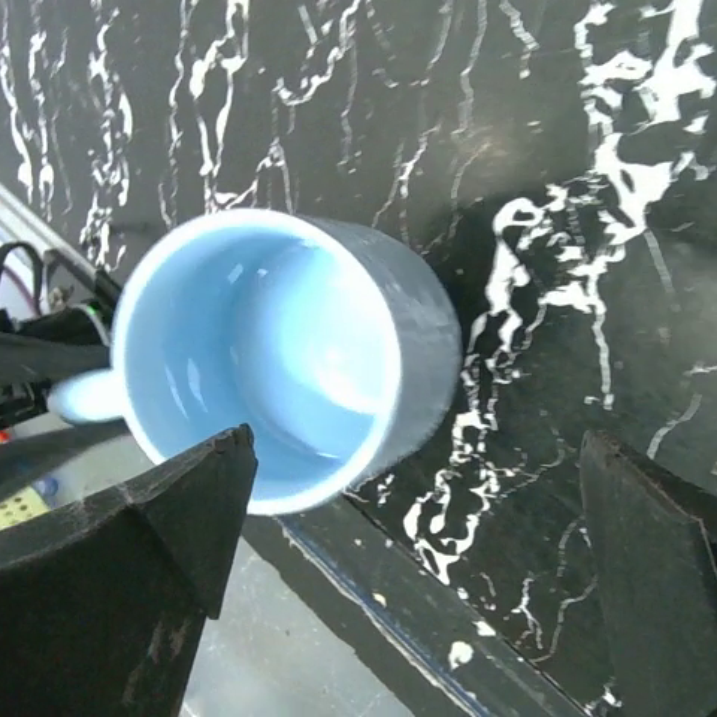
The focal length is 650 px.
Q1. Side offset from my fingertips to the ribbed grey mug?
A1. Roughly 5.0 centimetres to the left.

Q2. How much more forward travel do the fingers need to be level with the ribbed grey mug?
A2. 8.0 centimetres from the fingertips.

